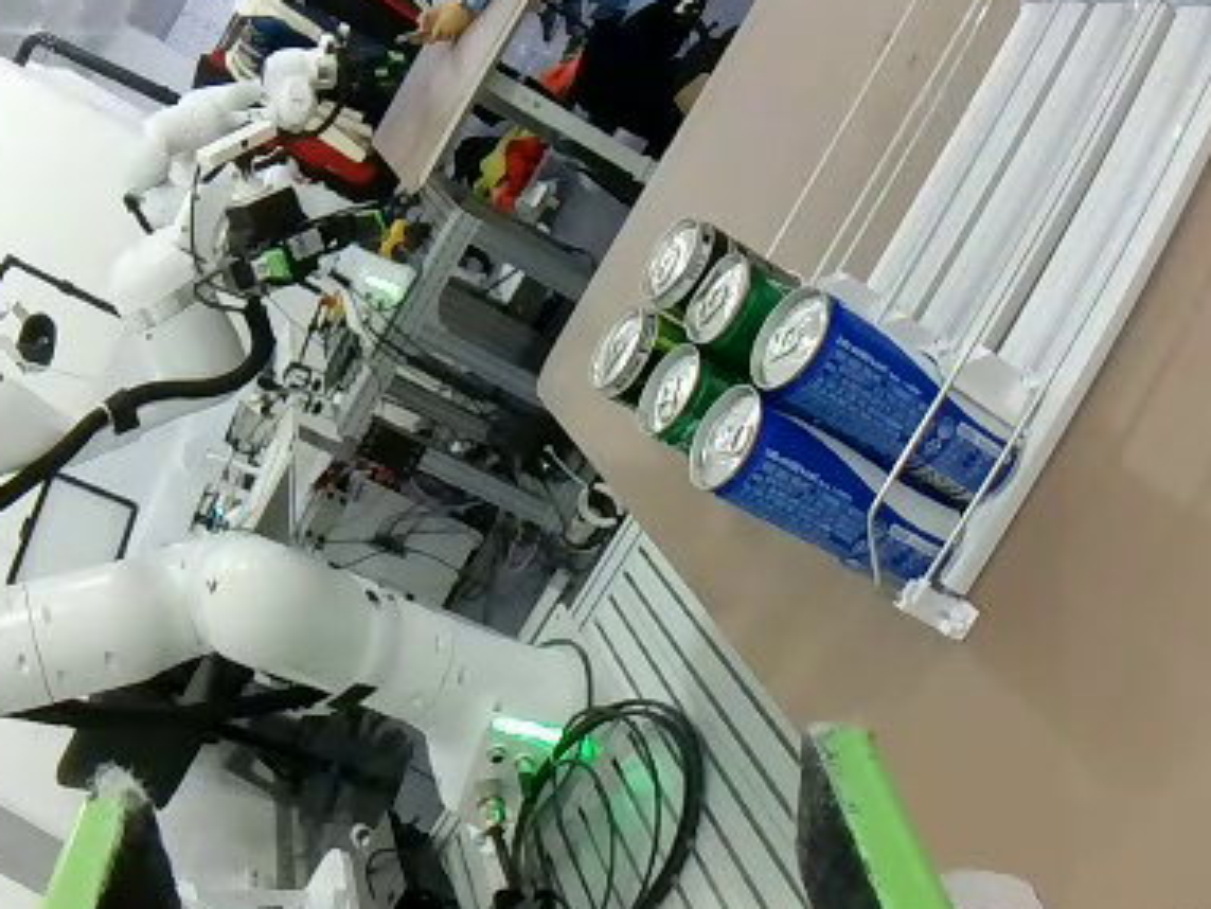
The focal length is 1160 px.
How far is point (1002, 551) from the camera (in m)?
0.532
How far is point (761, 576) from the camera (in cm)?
70.2
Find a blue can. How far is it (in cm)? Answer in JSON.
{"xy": [758, 456], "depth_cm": 49.5}
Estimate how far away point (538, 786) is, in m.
1.053
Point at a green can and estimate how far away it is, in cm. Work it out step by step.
Pixel: (742, 290)
Edges: (707, 352), (761, 262)
Size in the image = √((761 − 707)² + (352 − 262)²) = 105 px
Physical size ≈ 5.3 cm
Depth = focal length × physical size ÷ size in the image = 1160 × 5.3 ÷ 105 = 58.6 cm
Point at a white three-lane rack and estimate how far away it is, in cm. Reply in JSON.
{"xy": [1002, 233], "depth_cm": 61.4}
